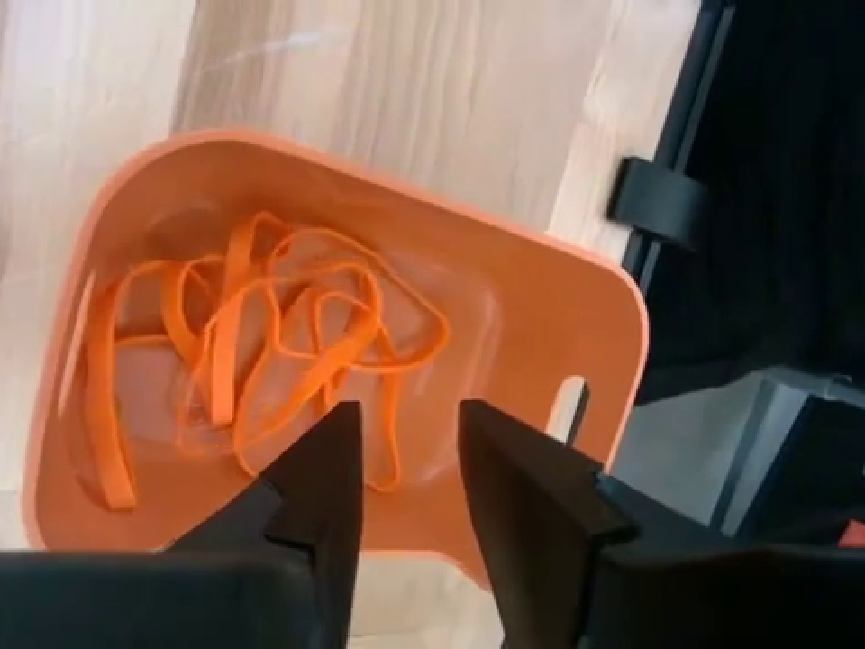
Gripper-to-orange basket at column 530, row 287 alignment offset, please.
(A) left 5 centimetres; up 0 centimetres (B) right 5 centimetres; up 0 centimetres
B
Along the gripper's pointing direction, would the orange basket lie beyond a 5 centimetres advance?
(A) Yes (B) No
A
